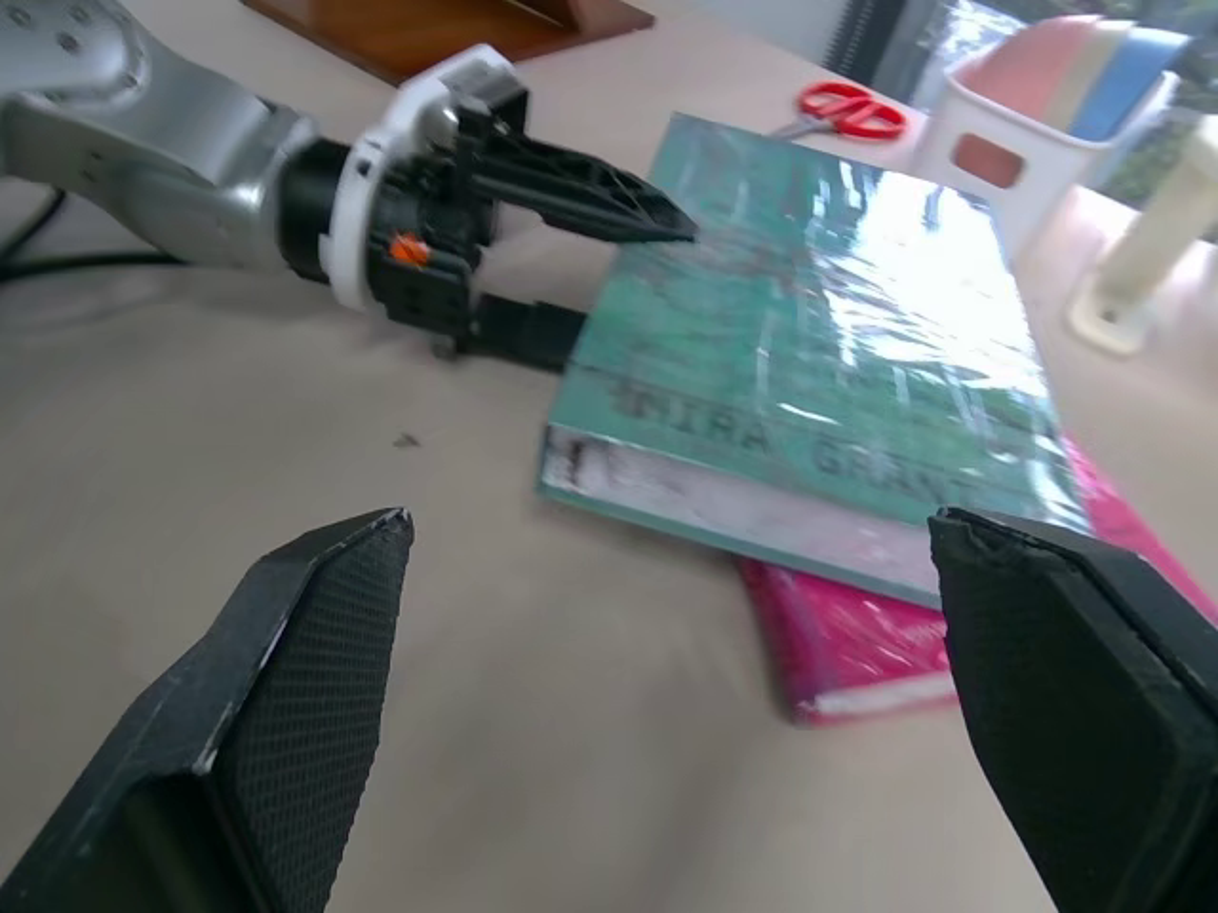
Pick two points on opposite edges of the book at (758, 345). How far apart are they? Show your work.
Actual size ≈ 16.3 cm
Edges: (597, 301), (1057, 429)
Size in pixels = √((1057 − 597)² + (429 − 301)²) = 477 px
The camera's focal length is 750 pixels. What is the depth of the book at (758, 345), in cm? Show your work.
Depth = focal length × actual size ÷ size in pixels = 750 × 16.3 ÷ 477 = 25.6 cm
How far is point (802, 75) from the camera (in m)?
0.643
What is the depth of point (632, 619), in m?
0.237
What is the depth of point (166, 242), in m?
0.276
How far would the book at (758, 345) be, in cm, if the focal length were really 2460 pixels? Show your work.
Depth = focal length × actual size ÷ size in pixels = 2460 × 16.3 ÷ 477 = 84.1 cm
